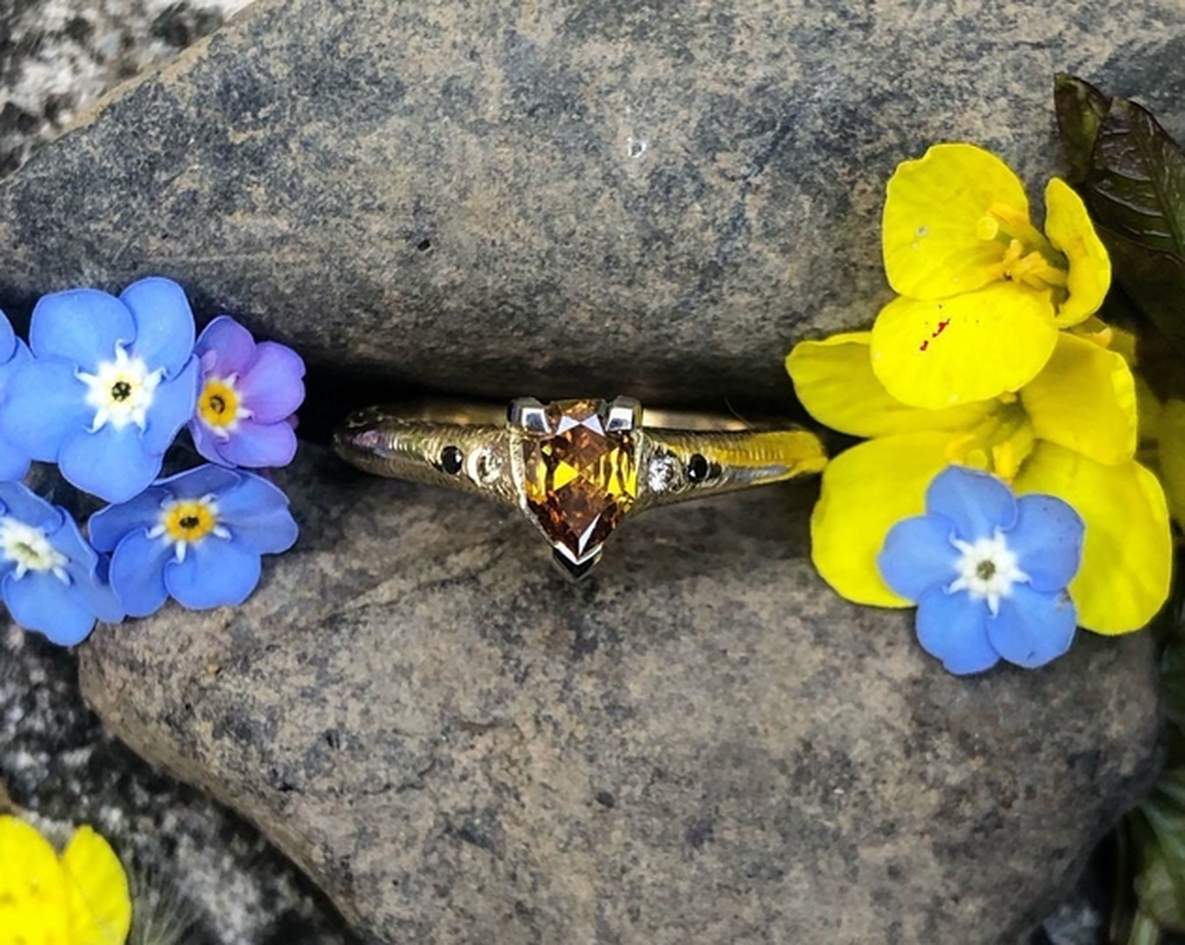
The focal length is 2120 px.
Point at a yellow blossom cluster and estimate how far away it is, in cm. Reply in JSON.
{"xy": [987, 385], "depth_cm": 8.1}
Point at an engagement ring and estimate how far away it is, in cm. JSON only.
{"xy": [574, 458], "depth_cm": 8.2}
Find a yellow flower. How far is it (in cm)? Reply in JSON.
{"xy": [1007, 445], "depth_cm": 8.5}
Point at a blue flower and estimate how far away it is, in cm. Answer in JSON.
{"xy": [987, 572], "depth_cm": 8.4}
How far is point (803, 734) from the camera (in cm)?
8.5
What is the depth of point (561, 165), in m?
0.085
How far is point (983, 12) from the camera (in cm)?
8.5
